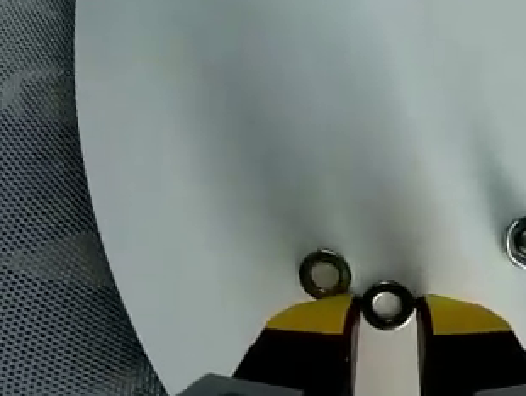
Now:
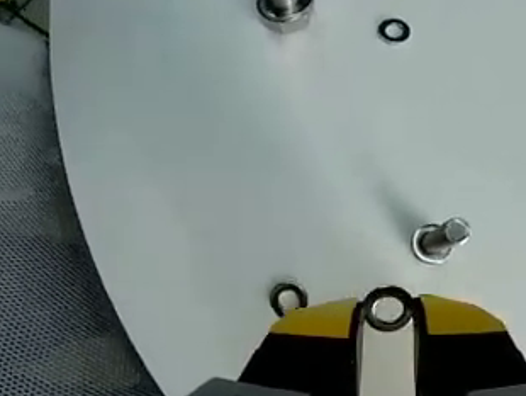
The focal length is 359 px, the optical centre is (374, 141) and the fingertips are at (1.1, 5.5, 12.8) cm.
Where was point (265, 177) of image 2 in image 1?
[325, 104]
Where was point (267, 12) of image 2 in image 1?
out of view
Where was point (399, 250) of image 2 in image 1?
[486, 241]
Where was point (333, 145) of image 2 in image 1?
[428, 80]
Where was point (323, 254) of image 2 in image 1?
[383, 225]
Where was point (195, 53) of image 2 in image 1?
out of view
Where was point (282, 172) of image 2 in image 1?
[351, 102]
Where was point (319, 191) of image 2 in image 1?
[397, 138]
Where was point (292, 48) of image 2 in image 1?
out of view
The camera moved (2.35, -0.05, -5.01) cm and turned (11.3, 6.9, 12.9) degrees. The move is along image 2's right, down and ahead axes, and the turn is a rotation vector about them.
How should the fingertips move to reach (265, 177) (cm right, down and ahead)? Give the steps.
Match in image 1: (325, 104)
Lens distortion: too large to triangulate
Depth ≈ 18.4 cm
Right of the camera ≈ -5.8 cm
Down from the camera ≈ 1.9 cm
Offset = (right, down, depth) - fingertips = (-5.8, 1.9, 18.4) - (1.1, 5.5, 12.8) = (-6.9, -3.6, 5.6) cm
Would closing now pinch that exact spot? no
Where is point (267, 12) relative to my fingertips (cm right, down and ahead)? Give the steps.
Match in image 1: out of view, so can't triangulate
Depth ≈ 20.3 cm
Right of the camera ≈ -6.6 cm
Down from the camera ≈ -7.9 cm
Offset = (right, down, depth) - fingertips = (-6.6, -7.9, 20.3) - (1.1, 5.5, 12.8) = (-7.7, -13.4, 7.5) cm
Would closing now pinch that exact spot? no
